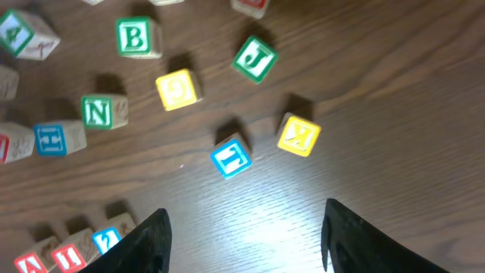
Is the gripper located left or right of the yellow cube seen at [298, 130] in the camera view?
left
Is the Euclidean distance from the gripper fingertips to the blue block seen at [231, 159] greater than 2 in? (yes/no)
yes
